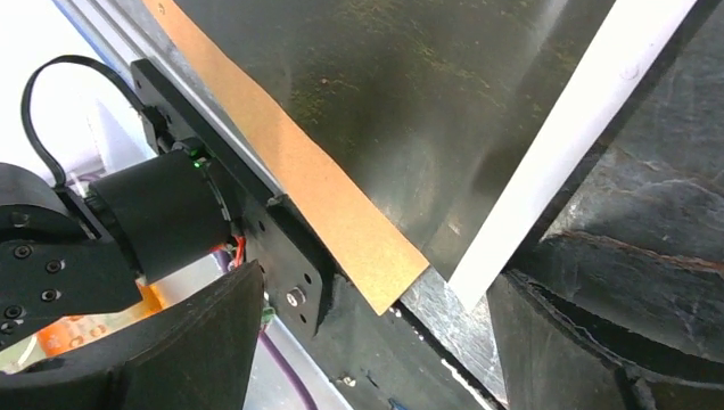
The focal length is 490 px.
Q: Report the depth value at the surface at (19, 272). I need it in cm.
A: 20.6cm
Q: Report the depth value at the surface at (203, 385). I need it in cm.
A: 9.6cm
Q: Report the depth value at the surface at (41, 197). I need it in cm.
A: 22.1cm
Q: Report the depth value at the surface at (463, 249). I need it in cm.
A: 14.9cm
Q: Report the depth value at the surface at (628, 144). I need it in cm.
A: 10.1cm
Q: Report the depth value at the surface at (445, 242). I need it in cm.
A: 15.4cm
